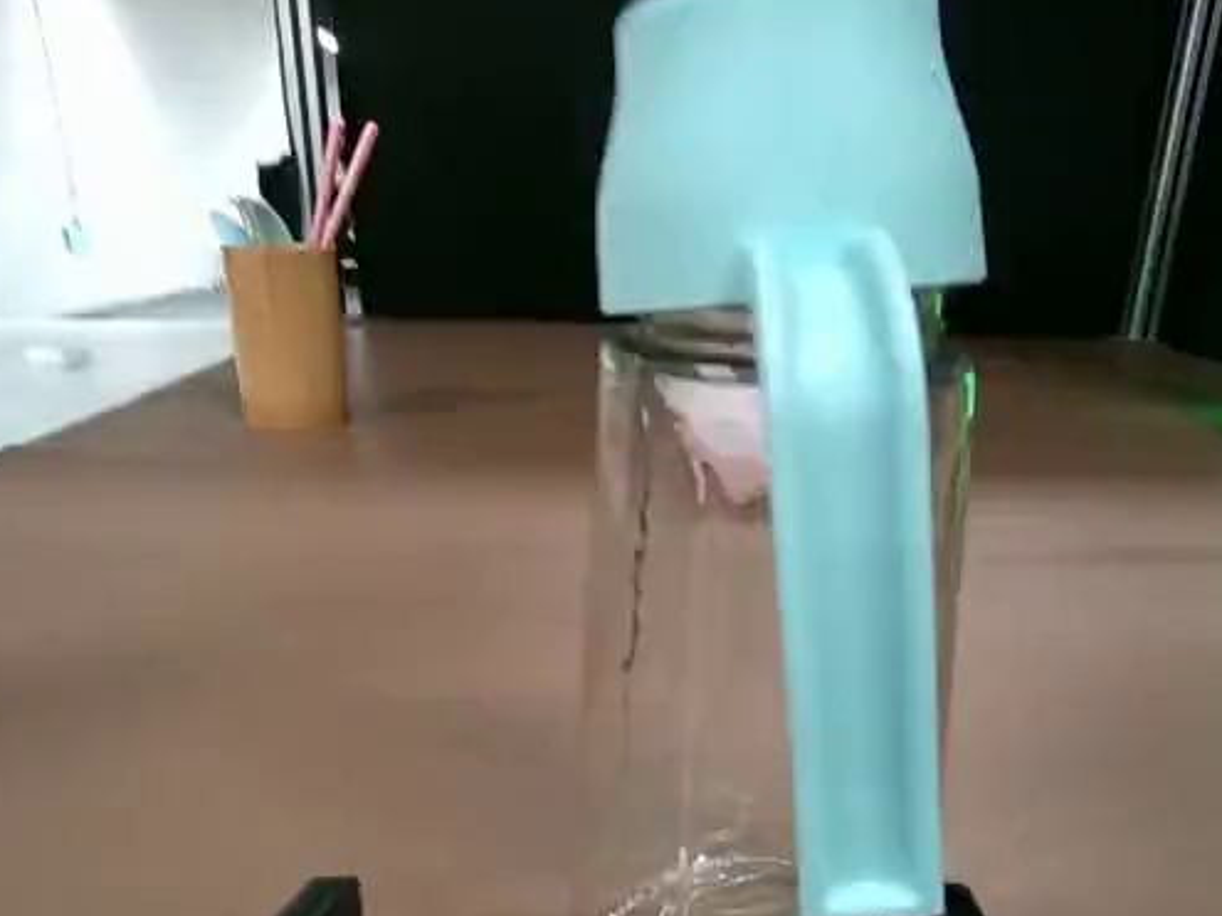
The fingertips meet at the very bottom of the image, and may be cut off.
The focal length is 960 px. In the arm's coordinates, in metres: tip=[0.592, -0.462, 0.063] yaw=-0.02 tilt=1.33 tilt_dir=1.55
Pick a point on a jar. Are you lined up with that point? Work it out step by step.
Jar: at (754, 791)
Going straight down, the gripper lands: below the image
Gap right in the image ≈ 0.018 m
Gap up in the image ≈ 0.027 m
Image right, in the arm's axes = (cos(yaw), sin(yaw)) = (cos(-0.02), sin(-0.02)) = (1.000, -0.020)
Image up, in the arm's axes = (-sin(yaw), cos(yaw)) = (0.020, 1.000)
Move = gap right × image right + gap up × image up = 0.018 × (1.000, -0.020) + 0.027 × (0.020, 1.000) = (0.019, 0.027) m
Target = tip + move = (0.592, -0.462) + (0.019, 0.027) = (0.611, -0.435) m
Distance to move = √(0.019² + 0.027²) = 0.033 m
Lined up (within 0.02 m)? 0.033 ≥ 0.02, so no
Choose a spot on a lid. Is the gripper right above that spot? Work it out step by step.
Lid: at (788, 141)
Going straight down, the gripper lands: below the image
Gap right in the image ≈ 0.021 m
Gap up in the image ≈ 0.021 m
Image right, in the arm's axes = (cos(yaw), sin(yaw)) = (cos(-0.02), sin(-0.02)) = (1.000, -0.020)
Image up, in the arm's axes = (-sin(yaw), cos(yaw)) = (0.020, 1.000)
Move = gap right × image right + gap up × image up = 0.021 × (1.000, -0.020) + 0.021 × (0.020, 1.000) = (0.021, 0.021) m
Target = tip + move = (0.592, -0.462) + (0.021, 0.021) = (0.613, -0.441) m
Distance to move = √(0.021² + 0.021²) = 0.030 m
Lined up (within 0.02 m)? 0.030 ≥ 0.02, so no
